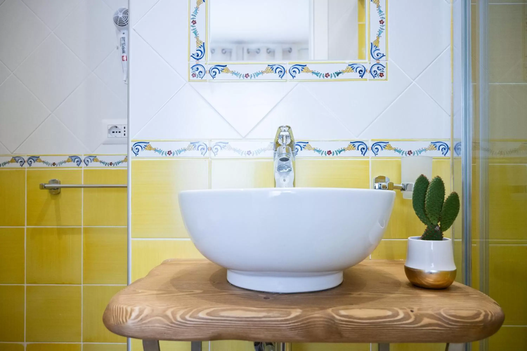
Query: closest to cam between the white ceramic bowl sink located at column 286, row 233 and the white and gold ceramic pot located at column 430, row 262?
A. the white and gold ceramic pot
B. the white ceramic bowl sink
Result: B.
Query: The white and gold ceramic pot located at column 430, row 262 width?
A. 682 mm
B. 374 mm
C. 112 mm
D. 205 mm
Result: C.
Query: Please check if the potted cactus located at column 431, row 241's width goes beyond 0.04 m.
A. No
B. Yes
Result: B.
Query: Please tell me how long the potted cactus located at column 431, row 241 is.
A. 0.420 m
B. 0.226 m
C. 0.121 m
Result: B.
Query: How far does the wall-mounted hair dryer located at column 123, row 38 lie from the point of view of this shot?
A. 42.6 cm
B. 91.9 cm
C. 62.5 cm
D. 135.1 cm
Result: D.
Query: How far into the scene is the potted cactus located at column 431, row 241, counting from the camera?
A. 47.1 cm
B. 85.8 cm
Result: B.
